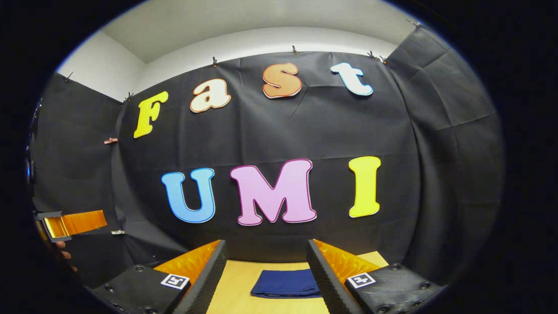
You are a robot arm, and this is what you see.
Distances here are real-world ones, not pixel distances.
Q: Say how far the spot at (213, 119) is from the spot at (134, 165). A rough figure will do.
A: Roughly 63 cm
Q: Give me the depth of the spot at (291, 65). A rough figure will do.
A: Roughly 72 cm
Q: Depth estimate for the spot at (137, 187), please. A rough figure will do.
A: Roughly 69 cm
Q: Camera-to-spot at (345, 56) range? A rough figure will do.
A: Roughly 68 cm
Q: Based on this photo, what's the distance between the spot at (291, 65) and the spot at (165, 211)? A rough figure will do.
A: Roughly 113 cm
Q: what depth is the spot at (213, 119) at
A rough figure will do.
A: Roughly 71 cm
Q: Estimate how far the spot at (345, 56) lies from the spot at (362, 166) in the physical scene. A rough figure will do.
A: Roughly 67 cm
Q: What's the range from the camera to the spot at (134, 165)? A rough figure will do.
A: Roughly 70 cm
